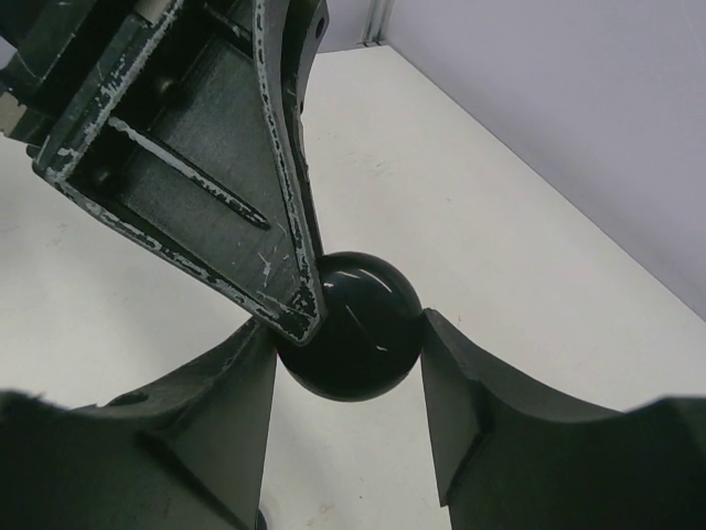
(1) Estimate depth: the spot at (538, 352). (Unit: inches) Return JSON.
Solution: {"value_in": 16.9}
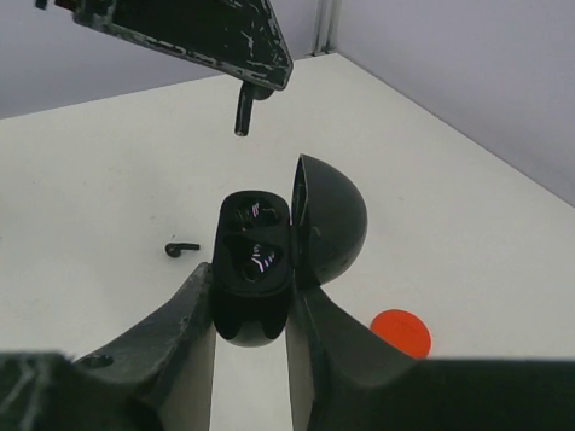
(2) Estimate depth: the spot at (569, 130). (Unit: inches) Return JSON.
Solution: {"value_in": 22.3}
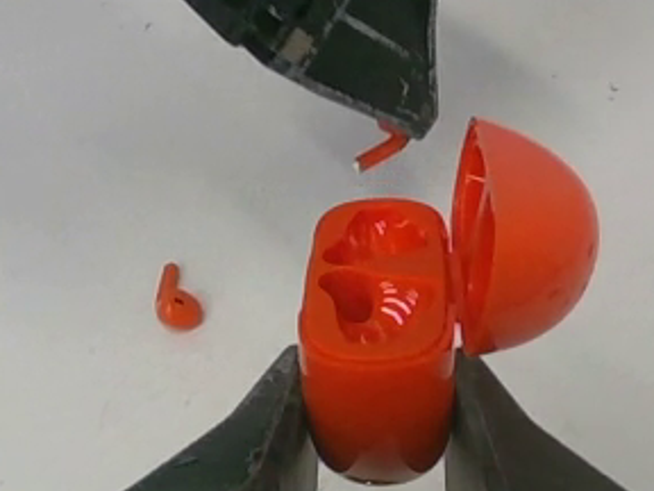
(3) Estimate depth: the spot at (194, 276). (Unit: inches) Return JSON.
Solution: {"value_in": 14.1}
